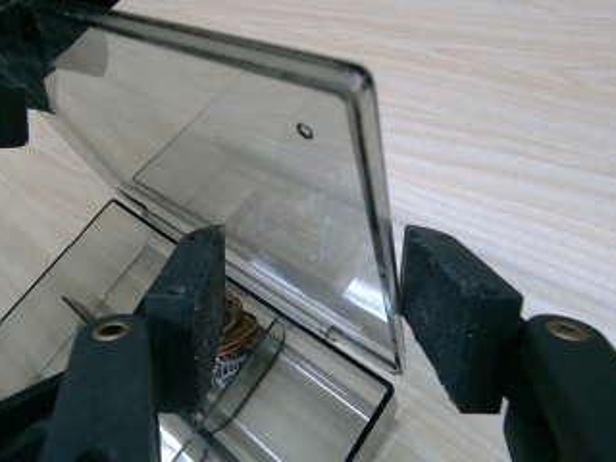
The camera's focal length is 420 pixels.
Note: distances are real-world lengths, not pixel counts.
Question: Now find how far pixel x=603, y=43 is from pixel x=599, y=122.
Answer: Around 0.062 m

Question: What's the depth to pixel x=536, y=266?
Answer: Around 0.201 m

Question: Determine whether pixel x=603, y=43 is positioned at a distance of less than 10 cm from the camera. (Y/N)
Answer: N

